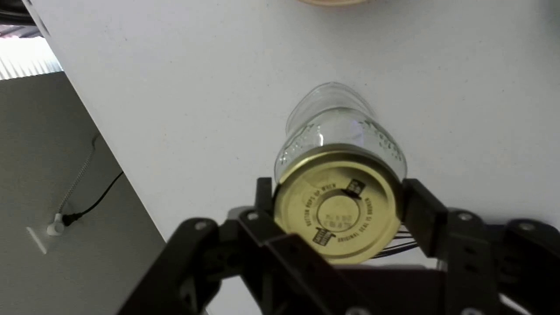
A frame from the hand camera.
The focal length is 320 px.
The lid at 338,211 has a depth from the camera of 16.4cm.
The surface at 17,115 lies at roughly 68.4cm from the camera.
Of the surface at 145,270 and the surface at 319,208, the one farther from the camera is the surface at 145,270.
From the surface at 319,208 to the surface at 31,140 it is 77.5cm.
